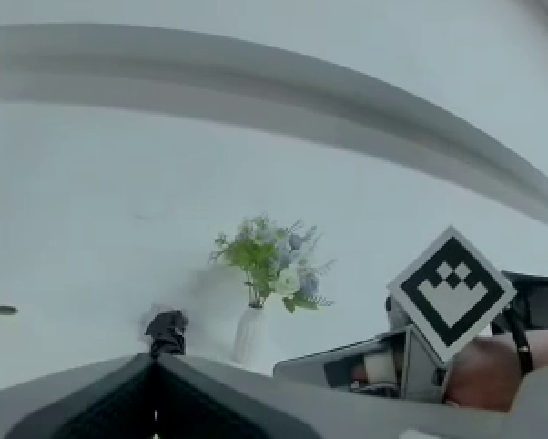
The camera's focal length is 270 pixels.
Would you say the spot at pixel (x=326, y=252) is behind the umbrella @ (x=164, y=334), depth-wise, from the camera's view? yes
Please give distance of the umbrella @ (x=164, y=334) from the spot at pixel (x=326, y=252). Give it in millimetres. Best guess: 506 mm.
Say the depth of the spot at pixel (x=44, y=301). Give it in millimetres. About 515 mm from the camera.
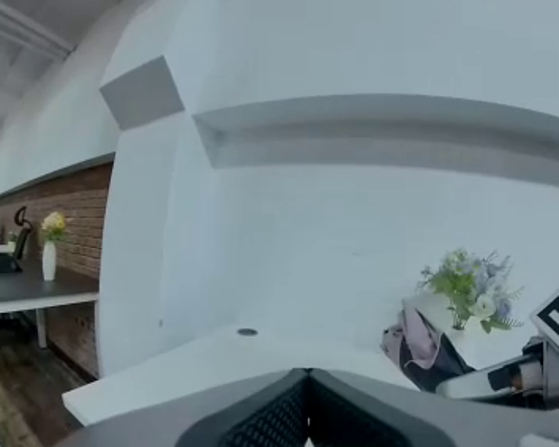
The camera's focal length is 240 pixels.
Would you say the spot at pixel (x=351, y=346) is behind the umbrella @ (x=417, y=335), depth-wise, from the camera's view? yes
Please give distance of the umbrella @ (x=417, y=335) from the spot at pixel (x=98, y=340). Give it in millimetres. Best guess: 1603 mm.
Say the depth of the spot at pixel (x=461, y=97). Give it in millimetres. About 497 mm from the camera.
